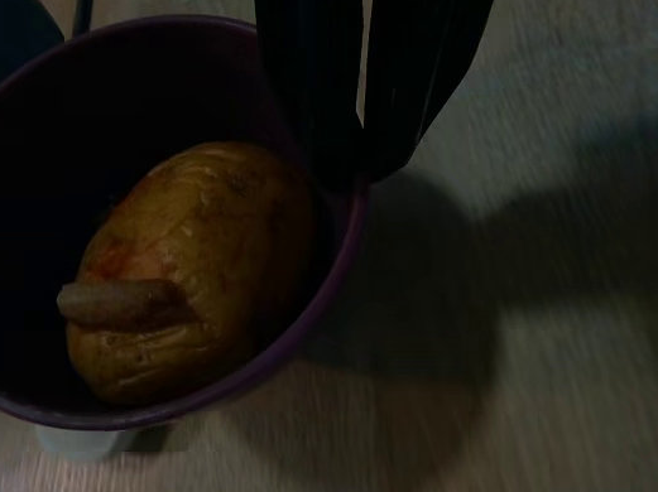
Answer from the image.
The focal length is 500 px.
### Does the yellow-brown pumpkin-like fruit located at [187, 281] sit beyond the 0.05 m mark from the camera? (Use 'null' if it's out of view.)
Yes.

### Estimate the distance from the camera to pixel [440, 405]. Reply in plain English.
Seen from the camera, pixel [440, 405] lies at a depth of 0.12 m.

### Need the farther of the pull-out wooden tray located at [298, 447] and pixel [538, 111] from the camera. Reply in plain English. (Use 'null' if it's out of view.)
null

